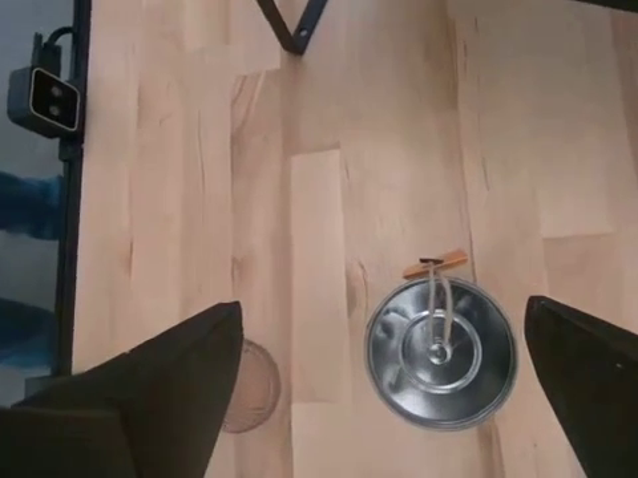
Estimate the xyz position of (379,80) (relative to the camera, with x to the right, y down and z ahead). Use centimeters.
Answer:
(4.8, -12.5, 33.9)

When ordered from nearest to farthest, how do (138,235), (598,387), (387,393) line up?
1. (598,387)
2. (387,393)
3. (138,235)

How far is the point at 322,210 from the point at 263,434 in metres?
0.173

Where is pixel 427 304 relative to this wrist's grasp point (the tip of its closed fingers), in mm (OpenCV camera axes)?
(38, 14, 108)

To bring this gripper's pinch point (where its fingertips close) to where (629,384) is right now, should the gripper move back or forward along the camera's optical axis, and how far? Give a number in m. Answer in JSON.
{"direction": "back", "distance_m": 0.039}

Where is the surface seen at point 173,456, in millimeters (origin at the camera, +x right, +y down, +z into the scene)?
(-24, 36, 73)

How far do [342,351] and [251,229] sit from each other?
11.9 centimetres

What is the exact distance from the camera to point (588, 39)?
29.8cm

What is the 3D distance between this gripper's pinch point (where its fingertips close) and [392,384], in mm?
123

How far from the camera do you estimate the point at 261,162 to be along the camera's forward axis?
1.169ft

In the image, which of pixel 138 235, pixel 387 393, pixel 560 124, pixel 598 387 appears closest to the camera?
pixel 598 387

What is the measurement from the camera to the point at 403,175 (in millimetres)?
321

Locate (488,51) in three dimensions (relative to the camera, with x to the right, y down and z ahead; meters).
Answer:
(0.128, -0.142, 0.318)

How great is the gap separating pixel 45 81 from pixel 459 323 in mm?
389

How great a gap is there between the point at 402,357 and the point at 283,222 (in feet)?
0.528

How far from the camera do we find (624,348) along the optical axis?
73mm

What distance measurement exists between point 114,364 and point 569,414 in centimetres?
8.7

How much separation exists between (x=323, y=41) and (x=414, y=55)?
77 millimetres

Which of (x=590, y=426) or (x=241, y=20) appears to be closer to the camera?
(x=590, y=426)

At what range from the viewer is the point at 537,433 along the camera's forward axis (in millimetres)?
267

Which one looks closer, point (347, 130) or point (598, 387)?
point (598, 387)

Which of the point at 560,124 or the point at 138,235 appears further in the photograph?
the point at 138,235

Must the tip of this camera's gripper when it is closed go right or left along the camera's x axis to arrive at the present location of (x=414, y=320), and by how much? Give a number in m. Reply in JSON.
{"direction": "right", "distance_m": 0.031}

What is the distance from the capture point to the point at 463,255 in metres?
0.226

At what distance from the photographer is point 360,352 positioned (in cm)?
30.8

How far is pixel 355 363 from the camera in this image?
12.13 inches

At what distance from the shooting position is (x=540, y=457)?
26.4 centimetres
